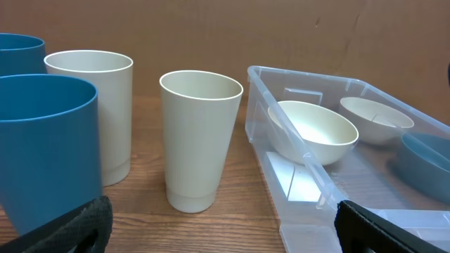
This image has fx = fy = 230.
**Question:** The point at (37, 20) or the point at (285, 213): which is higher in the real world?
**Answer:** The point at (37, 20).

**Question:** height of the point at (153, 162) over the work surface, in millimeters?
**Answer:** Around 0mm.

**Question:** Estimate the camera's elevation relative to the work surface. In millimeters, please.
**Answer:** Around 248mm.

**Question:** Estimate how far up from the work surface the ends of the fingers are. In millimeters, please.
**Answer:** Around 173mm.

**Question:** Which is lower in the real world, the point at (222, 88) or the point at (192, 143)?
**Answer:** The point at (192, 143).

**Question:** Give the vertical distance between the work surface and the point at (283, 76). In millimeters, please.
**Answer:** Around 128mm.

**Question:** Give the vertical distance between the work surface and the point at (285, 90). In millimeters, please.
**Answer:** Around 98mm.

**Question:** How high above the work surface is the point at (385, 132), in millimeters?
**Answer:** Around 74mm.

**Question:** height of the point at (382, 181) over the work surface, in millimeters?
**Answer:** Around 0mm.

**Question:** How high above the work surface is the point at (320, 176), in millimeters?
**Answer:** Around 131mm.

